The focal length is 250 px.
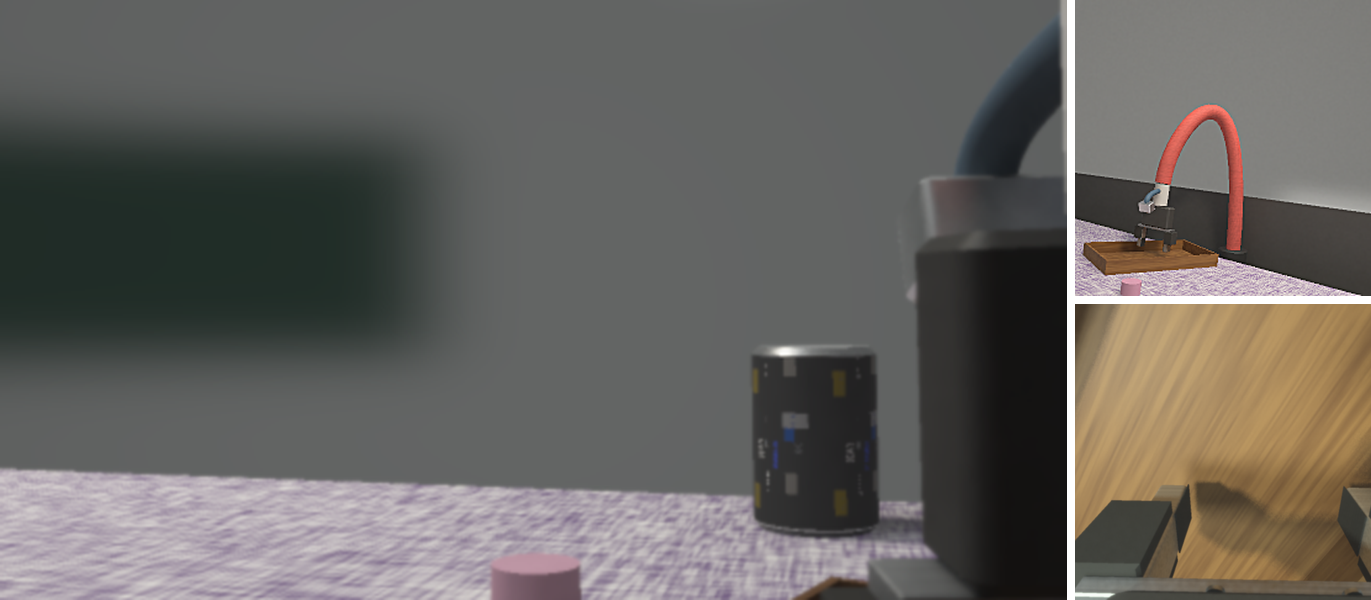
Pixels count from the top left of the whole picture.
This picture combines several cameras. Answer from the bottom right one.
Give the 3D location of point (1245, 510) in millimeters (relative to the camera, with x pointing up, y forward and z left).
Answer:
(-34, 148, -13)

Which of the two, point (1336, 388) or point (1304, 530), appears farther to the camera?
point (1304, 530)

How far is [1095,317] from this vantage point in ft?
0.391

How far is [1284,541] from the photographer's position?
0.504ft

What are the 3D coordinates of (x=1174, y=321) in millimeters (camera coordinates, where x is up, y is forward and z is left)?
(60, 117, 22)

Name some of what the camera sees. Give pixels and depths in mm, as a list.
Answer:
- tray (1239, 426): 131 mm

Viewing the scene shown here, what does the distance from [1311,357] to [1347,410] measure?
32 millimetres

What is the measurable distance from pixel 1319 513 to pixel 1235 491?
0.170 feet

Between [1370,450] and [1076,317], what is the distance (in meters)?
0.158

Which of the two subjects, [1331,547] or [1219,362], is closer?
[1219,362]

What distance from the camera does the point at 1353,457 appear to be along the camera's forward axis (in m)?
0.133

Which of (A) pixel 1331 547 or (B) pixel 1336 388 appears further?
(A) pixel 1331 547

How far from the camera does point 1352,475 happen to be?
136mm

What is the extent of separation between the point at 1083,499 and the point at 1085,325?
0.306 ft

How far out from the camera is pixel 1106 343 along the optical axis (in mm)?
123

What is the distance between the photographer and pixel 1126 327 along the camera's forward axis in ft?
0.392

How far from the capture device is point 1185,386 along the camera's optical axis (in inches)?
4.98

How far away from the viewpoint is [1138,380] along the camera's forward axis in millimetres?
127
